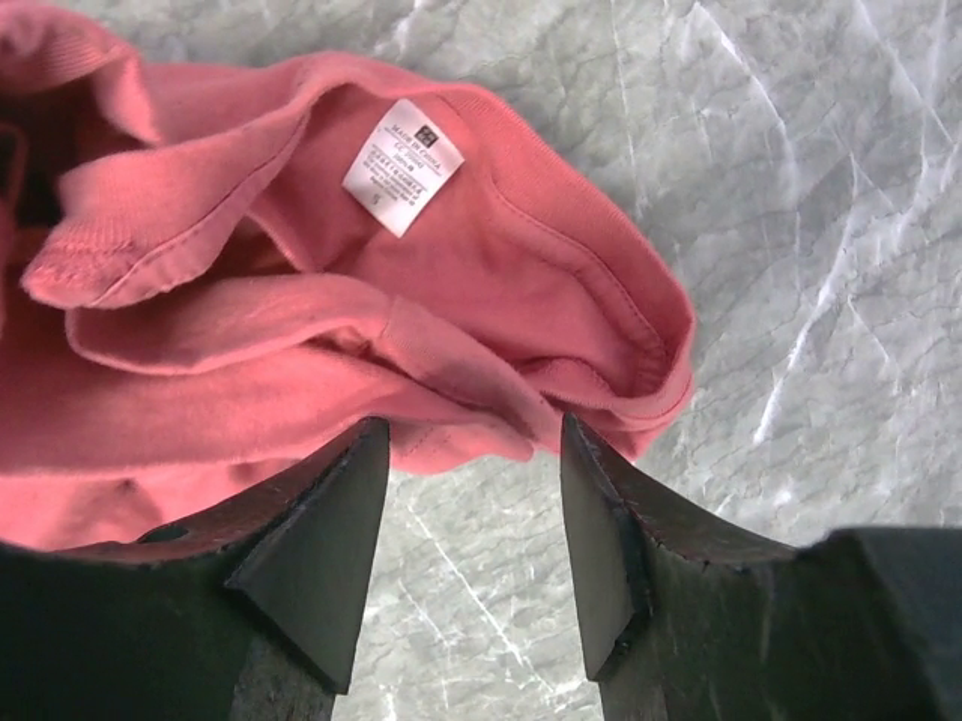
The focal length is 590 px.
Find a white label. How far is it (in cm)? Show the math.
Pixel: (409, 158)
Edge pixels: (365, 208), (435, 125)
Span in pixels = √((435 − 365)² + (208 − 125)²) = 109 px
True span ≈ 3.2 cm
Distance from the camera = focal length × true span ÷ span in pixels = 590 × 3.2 ÷ 109 = 17.3 cm
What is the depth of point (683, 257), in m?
0.186
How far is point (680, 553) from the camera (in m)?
0.063
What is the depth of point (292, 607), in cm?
8.1
